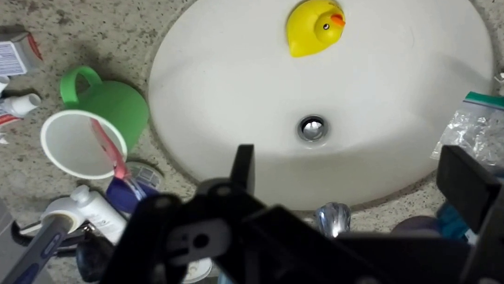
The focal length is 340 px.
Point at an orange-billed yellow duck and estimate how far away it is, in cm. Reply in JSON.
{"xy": [312, 29], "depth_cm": 37.3}
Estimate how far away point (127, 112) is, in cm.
34.7
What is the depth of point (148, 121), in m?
0.412
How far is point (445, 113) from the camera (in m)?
0.445
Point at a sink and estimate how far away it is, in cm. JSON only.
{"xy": [232, 89], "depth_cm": 41.9}
